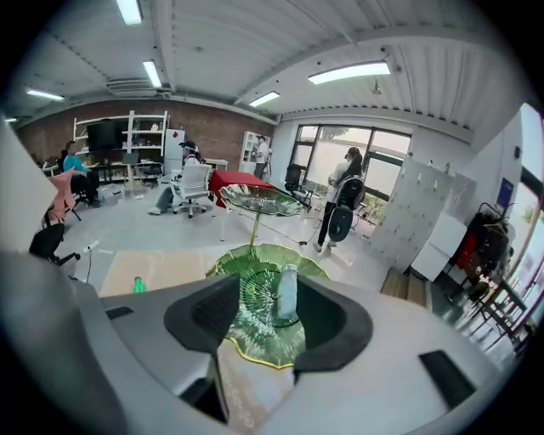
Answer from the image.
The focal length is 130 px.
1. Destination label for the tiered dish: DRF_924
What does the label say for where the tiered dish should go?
DRF_924
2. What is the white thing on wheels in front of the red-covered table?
It's a white office chair.
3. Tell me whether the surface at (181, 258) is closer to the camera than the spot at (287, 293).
no
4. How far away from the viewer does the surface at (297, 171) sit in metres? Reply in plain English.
Somewhere near 3.78m.
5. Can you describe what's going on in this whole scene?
A gripper reaches toward a table holding a green, leaf-like tiered dish with gold edges. Behind it is a bright office or workshop with several people, white chairs, shelves and a table with a red cover. Large windows let in daylight, and strip lights hang from the ceiling.
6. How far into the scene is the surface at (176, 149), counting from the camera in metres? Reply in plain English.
About 2.97m.
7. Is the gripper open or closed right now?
It's open.
